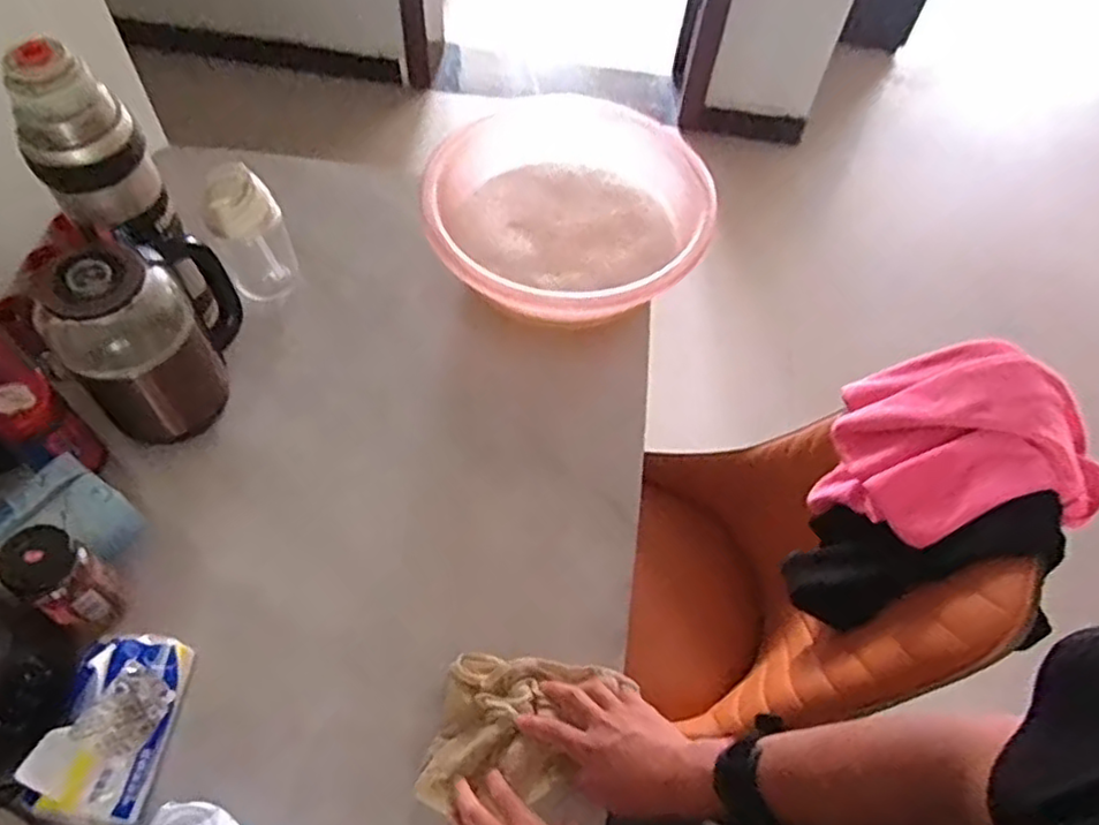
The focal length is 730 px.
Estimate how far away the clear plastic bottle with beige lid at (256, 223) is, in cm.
90.0
